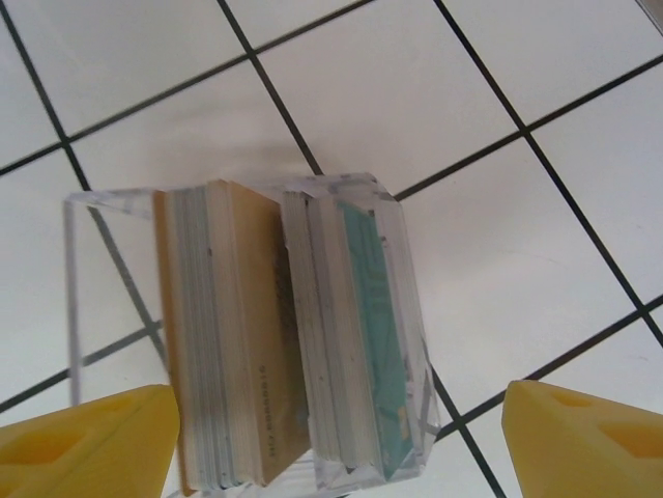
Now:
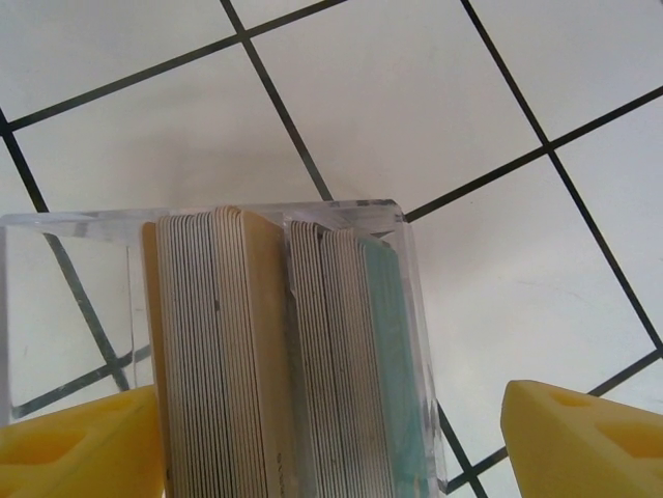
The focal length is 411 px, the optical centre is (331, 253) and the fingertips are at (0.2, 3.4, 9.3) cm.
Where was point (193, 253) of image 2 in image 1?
[192, 218]
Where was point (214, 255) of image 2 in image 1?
[208, 218]
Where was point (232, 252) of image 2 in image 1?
[221, 216]
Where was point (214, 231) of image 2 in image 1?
[207, 200]
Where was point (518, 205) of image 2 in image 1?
[498, 183]
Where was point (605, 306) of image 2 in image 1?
[585, 272]
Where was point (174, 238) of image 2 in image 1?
[178, 205]
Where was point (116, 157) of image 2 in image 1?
[149, 158]
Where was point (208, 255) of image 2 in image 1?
[203, 219]
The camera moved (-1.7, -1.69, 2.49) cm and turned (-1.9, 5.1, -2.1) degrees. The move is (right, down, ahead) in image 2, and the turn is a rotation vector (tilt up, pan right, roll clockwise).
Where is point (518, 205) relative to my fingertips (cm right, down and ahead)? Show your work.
In image 1: (498, 183)
Lens distortion: small
Corrected for the turn = (498, 183) rotated by (1.9, -5.1, 2.1) degrees = (460, 177)
Parallax in x = 460 - 518 = -58 px
Pixels from centre = 460 - 331 = 129 px
Depth = (focal length · move right - pixels from centre · move ahead) / parallax = (411 · (-1.7) - 129 · 2.49) / (-58) = (-698.7 - 321.21) / (-58) = -1019.91 / (-58) = 17.6 cm
Right of the camera = (x - centre x) · depth / focal length = (518 - 331) · 17.6 / 411 = 8.0 cm
Down from the camera = (y - centre y) · depth / focal length = (205 - 253) · 17.6 / 411 = -2.1 cm
From the fingertips = (right, down, depth) - fingertips = (8.0, -2.1, 17.6) - (0.2, 3.4, 9.3) = (7.8, -5.5, 8.3) cm
Would the fingertips close on that exact spot? no
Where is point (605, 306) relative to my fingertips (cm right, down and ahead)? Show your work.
In image 1: (585, 272)
Lens distortion: small
Corrected for the turn = (585, 272) rotated by (1.9, -5.1, 2.1) degrees = (536, 266)
Parallax in x = 536 - 605 = -69 px
Pixels from centre = 536 - 331 = 205 px
Depth = (focal length · move right - pixels from centre · move ahead) / parallax = (411 · (-1.7) - 205 · 2.49) / (-69) = (-698.7 - 510.45) / (-69) = -1209.15 / (-69) = 17.5 cm
Right of the camera = (x - centre x) · depth / focal length = (605 - 331) · 17.5 / 411 = 11.7 cm
Down from the camera = (y - centre y) · depth / focal length = (306 - 253) · 17.5 / 411 = 2.3 cm
From the fingertips = (right, down, depth) - fingertips = (11.7, 2.3, 17.5) - (0.2, 3.4, 9.3) = (11.5, -1.1, 8.2) cm
Would the fingertips close on that exact spot? no
